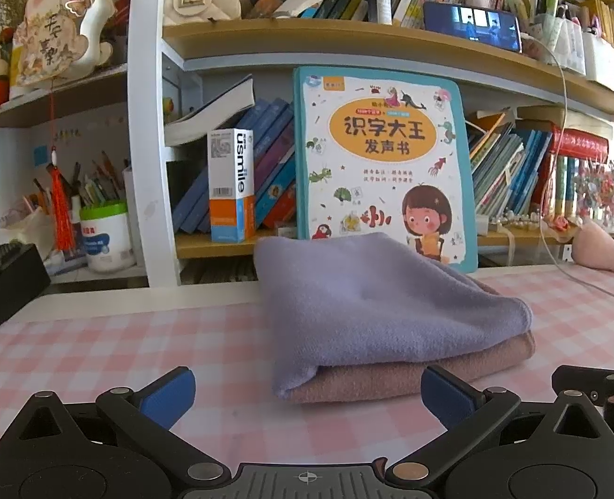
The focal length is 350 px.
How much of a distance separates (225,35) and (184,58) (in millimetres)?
112

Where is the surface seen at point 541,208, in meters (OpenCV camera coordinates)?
(0.418, -0.083, 0.525)

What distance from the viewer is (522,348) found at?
0.719ft

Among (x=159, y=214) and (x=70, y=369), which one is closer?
(x=70, y=369)

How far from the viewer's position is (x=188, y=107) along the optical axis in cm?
60.7

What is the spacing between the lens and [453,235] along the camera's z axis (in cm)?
43.5

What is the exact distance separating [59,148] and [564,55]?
0.98 m

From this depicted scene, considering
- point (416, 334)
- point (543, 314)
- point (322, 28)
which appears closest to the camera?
point (416, 334)

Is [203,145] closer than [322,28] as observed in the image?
No

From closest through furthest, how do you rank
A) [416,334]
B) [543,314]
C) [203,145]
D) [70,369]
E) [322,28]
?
[416,334] → [70,369] → [543,314] → [322,28] → [203,145]

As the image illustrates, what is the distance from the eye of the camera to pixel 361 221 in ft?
1.39

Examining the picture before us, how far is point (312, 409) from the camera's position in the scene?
7.98 inches

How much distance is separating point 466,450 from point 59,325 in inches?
15.60

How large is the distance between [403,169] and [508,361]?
28.4 cm

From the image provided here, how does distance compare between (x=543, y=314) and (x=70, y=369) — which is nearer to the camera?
(x=70, y=369)

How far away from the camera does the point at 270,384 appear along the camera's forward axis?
231mm

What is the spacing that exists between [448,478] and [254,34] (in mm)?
473

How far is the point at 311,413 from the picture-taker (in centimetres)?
19.9

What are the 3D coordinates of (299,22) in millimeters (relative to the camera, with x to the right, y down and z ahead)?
(-10, -282, 367)

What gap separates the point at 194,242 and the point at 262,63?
28.6 centimetres

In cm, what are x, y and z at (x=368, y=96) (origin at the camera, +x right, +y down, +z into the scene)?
(8.0, -20.5, 43.2)

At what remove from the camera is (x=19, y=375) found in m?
0.21

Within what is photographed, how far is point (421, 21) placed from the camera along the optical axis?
1.430ft
